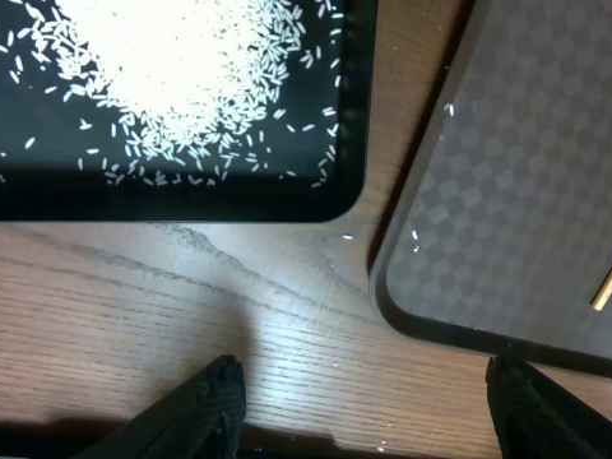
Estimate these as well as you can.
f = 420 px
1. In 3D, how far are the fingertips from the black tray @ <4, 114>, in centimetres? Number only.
22.9
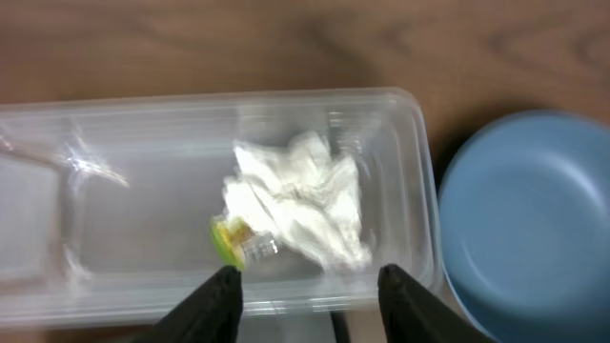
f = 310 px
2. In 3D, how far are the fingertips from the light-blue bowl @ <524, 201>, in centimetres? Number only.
29.0
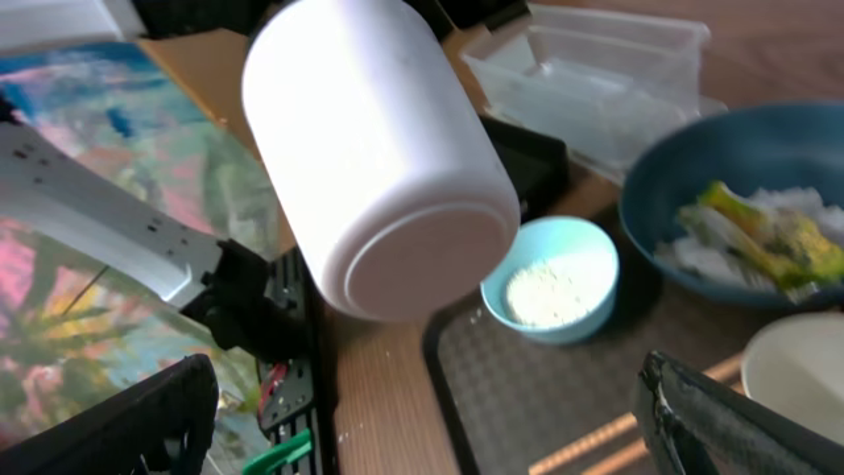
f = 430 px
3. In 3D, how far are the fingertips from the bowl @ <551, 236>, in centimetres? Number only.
33.8
